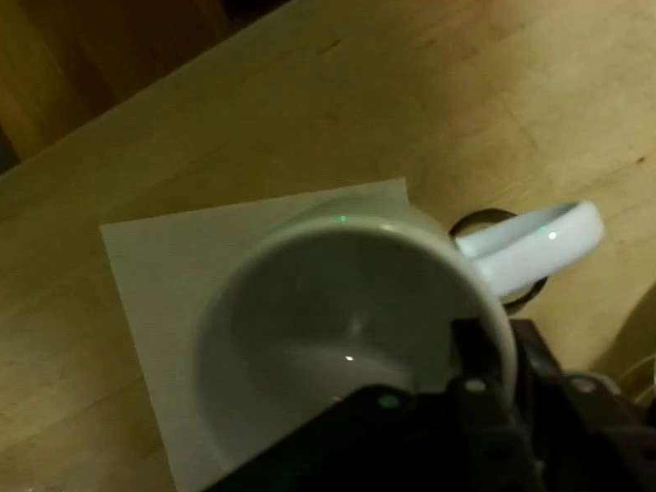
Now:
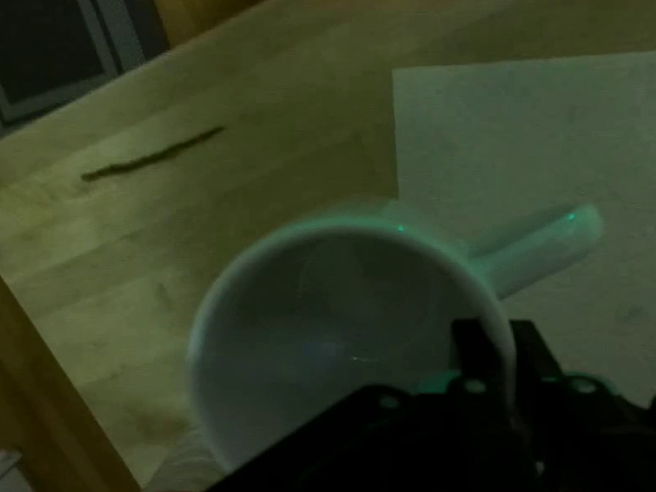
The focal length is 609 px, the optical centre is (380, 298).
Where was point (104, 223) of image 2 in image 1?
out of view
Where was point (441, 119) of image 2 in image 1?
[146, 258]
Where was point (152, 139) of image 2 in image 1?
out of view
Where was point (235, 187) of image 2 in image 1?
out of view
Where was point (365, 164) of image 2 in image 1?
[94, 298]
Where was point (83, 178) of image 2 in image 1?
out of view
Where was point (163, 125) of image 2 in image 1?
out of view
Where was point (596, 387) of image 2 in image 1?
on the gripper
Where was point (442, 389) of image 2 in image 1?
on the gripper
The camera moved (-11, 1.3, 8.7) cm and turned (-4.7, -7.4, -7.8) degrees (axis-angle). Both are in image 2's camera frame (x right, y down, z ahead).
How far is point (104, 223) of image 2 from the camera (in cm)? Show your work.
Same point in image 1: out of view, so can't triangulate
Depth ≈ 32.0 cm
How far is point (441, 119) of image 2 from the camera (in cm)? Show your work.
Same point in image 1: (146, 258)
Lens distortion: small
With the camera's turn undone = (146, 258) rotated by (4.7, 7.4, 7.8) degrees = (241, 185)
Shift in x = 241 - 441 = -200 px
Pixels from centre = 241 - 380 = -139 px
Depth = (focal length · move right - pixels from centre · move ahead) / shift = (609 · (-11) - (-139) · 8.7) / (-200) = (-6699 - (-1209.3)) / (-200) = -5489.7 / (-200) = 27.4 cm
